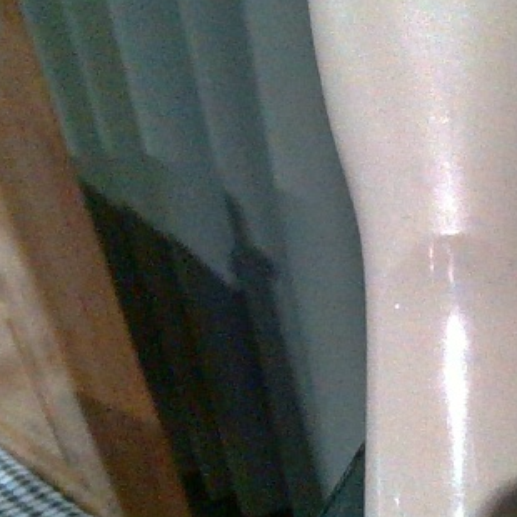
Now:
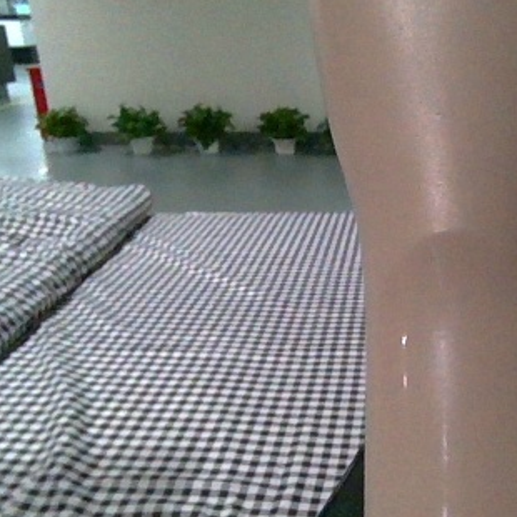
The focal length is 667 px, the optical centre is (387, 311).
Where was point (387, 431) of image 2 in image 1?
moved
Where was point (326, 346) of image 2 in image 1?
hidden
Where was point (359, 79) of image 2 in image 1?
moved
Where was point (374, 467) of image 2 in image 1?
on the gripper
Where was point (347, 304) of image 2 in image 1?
hidden
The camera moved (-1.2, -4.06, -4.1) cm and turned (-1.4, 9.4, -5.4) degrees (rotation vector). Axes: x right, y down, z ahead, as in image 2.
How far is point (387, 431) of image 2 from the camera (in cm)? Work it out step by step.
Same point in image 1: it moved, so can't triangulate
Estimated depth ≈ 7.7 cm
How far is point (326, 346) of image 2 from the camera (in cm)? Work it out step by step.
Same point in image 1: hidden, so can't triangulate
Estimated depth ≈ 105.8 cm
